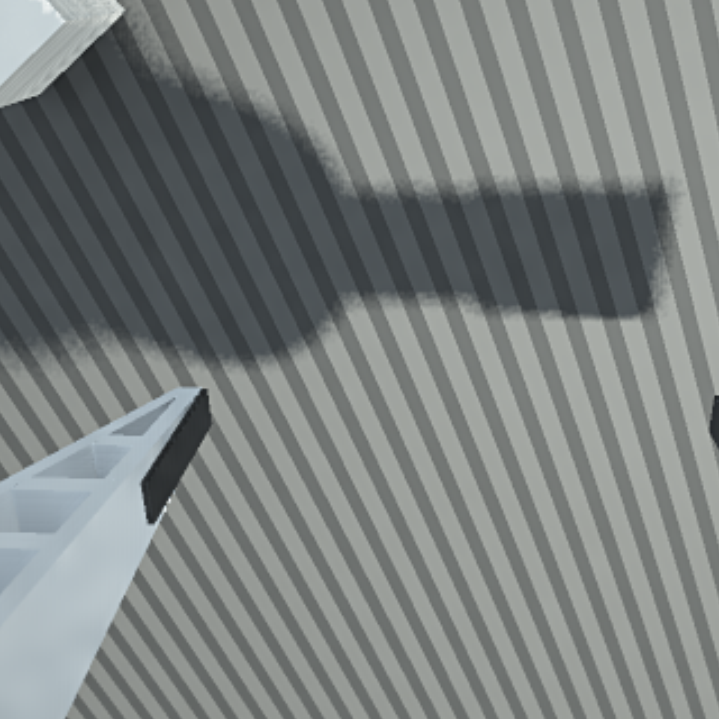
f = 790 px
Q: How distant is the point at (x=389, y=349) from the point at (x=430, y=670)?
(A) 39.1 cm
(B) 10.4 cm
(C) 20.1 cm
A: B
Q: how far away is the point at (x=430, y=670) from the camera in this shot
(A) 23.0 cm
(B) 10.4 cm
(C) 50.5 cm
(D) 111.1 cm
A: A
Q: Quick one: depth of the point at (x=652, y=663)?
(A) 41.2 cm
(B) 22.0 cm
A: B
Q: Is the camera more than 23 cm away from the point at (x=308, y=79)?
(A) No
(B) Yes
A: A
